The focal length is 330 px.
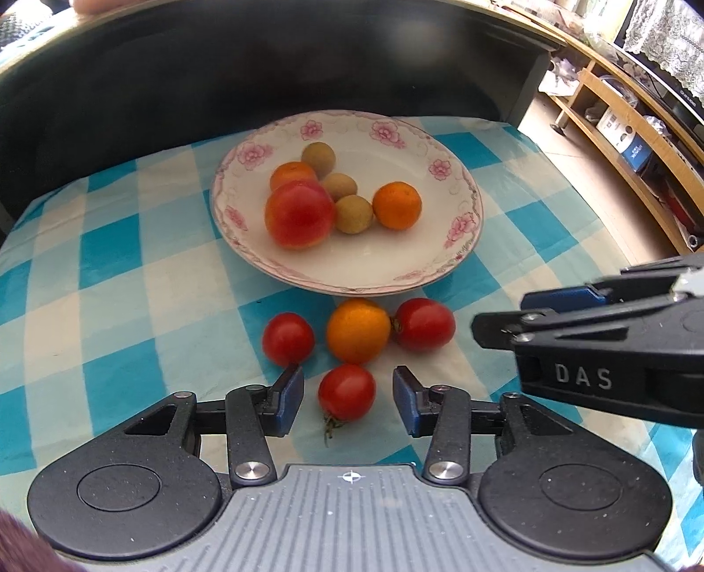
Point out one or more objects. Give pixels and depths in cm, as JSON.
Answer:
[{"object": "white floral plate", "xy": [457, 211], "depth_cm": 21.7}, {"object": "oval red tomato", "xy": [423, 324], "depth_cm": 17.2}, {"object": "large red fruit", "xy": [299, 214], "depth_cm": 17.8}]

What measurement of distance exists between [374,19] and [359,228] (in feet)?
0.606

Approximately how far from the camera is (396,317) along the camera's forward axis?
17.9cm

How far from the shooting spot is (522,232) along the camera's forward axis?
0.802ft

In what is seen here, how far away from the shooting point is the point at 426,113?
30.8 centimetres

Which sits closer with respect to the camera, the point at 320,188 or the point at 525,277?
the point at 320,188

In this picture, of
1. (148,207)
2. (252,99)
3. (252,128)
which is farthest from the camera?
(252,128)

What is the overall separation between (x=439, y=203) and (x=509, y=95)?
8.78 inches

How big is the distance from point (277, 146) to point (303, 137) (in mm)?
24

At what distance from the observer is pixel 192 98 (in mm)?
215

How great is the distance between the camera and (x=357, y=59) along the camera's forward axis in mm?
232

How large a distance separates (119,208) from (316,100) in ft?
0.642

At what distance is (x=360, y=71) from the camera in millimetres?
244

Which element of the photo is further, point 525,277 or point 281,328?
point 525,277

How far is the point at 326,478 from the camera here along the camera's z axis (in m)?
0.060

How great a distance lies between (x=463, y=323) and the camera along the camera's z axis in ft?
0.656

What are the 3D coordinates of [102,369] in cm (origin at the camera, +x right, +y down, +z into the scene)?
(-14.8, 4.3, 15.2)

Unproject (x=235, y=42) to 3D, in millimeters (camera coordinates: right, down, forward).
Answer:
(-90, -196, 185)
